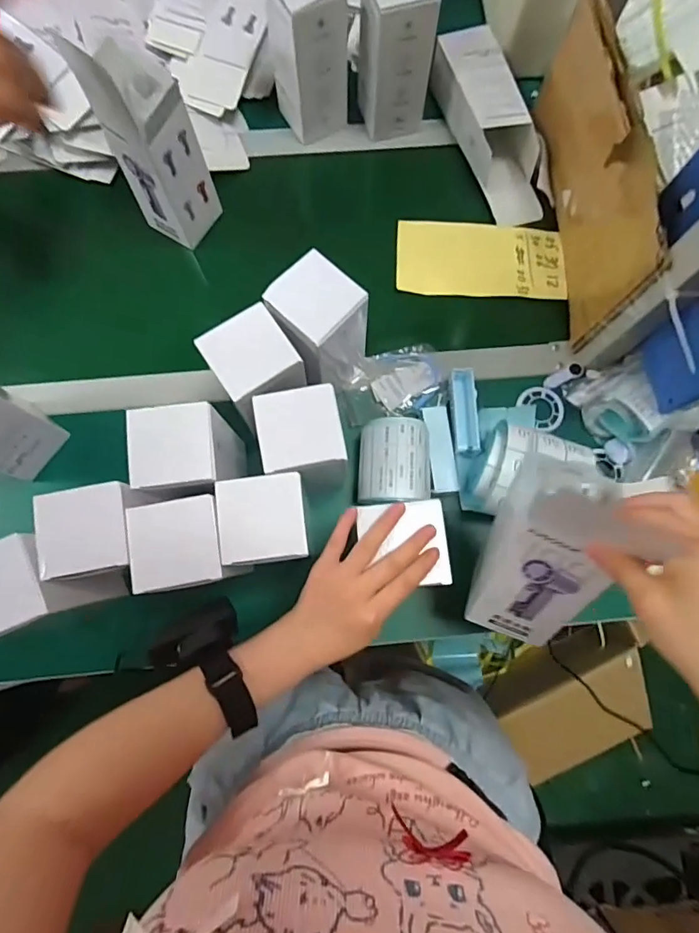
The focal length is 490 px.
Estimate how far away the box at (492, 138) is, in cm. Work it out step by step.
Endpoints: (448, 33), (532, 223)
Physical size ≈ 27.4 cm
Size in pixels = √((532 − 448)² + (223 − 33)²) = 208 px
Depth = focal length × physical size ÷ size in pixels = 490 × 27.4 ÷ 208 = 64.5 cm
